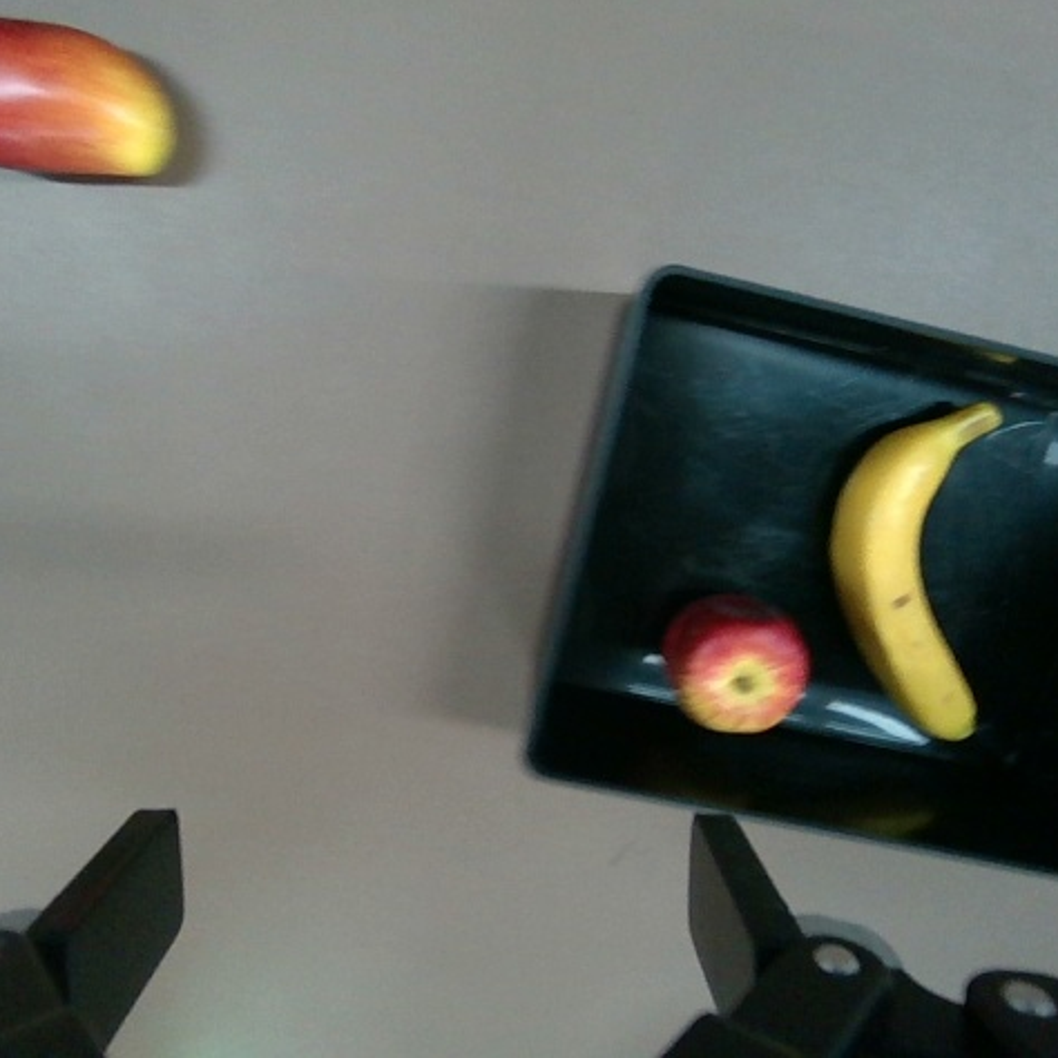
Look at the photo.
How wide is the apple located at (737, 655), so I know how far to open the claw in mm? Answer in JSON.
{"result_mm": 72}
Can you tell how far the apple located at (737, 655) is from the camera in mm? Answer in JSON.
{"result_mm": 436}
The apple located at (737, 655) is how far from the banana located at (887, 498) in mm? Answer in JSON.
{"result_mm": 115}
